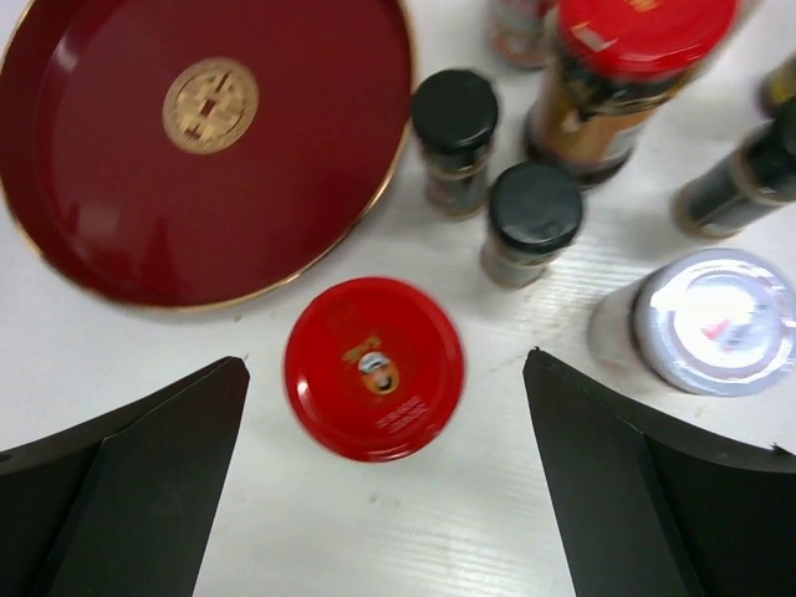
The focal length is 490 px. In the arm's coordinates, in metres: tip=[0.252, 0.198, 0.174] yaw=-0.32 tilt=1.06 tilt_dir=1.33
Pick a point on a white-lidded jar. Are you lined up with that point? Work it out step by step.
White-lidded jar: at (709, 317)
Where the gripper would land if lowered straight down: (395, 369)
Offset right in the picture ~ 0.123 m
Offset up in the picture ~ 0.020 m
Picture right, in the arm's axes = (cos(yaw), sin(yaw)) = (cos(-0.32), sin(-0.32)) = (0.949, -0.315)
Picture up, in the arm's axes = (-sin(yaw), cos(yaw)) = (0.315, 0.949)
Move = offset right * picture right + offset up * picture up = 0.123 * (0.949, -0.315) + 0.020 * (0.315, 0.949) = (0.123, -0.020) m
Target = tip + move = (0.252, 0.198) + (0.123, -0.020) = (0.375, 0.178) m
Length of the move = sqrt(0.123**2 + (-0.020)**2) = 0.125 m
Lined up (within 0.02 m)? 0.125 >= 0.02, so no
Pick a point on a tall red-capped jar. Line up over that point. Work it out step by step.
Tall red-capped jar: at (628, 64)
Where the gripper would land if lowered straight down: (395, 369)
Offset right in the picture ~ 0.087 m
Offset up in the picture ~ 0.108 m
Picture right, in the arm's axes = (cos(yaw), sin(yaw)) = (cos(-0.32), sin(-0.32)) = (0.949, -0.315)
Picture up, in the arm's axes = (-sin(yaw), cos(yaw)) = (0.315, 0.949)
Move = offset right * picture right + offset up * picture up = 0.087 * (0.949, -0.315) + 0.108 * (0.315, 0.949) = (0.117, 0.075) m
Target = tip + move = (0.252, 0.198) + (0.117, 0.075) = (0.369, 0.273) m
Length of the move = sqrt(0.117**2 + 0.075**2) = 0.139 m
Lined up before the move (within 0.02 m)? 0.139 >= 0.02, so no
